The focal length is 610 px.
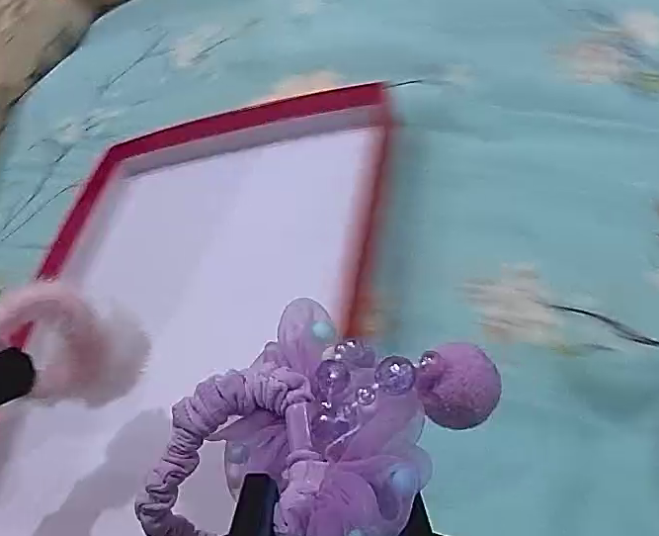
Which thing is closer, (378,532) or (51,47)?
(378,532)

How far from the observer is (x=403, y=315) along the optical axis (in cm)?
26.8

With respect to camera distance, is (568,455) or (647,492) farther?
(568,455)

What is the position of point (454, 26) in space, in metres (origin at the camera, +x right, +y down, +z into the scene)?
(0.081, -0.159, 0.372)

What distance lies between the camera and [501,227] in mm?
282

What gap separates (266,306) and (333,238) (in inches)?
1.93

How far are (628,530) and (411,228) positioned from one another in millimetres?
175

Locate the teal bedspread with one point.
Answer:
(559, 270)

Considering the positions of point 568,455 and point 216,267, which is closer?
point 568,455

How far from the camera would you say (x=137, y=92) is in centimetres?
48.8

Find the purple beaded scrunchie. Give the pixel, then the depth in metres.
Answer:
(311, 417), 0.118 metres

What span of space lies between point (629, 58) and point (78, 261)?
0.366 meters

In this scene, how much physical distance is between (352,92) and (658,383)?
233mm

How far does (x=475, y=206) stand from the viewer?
29.7cm

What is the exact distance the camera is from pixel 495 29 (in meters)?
0.358

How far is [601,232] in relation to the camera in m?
0.263

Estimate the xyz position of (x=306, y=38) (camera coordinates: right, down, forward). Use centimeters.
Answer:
(-1.6, -16.9, 42.6)

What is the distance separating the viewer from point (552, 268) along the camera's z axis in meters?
0.259

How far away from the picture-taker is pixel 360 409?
0.117 m
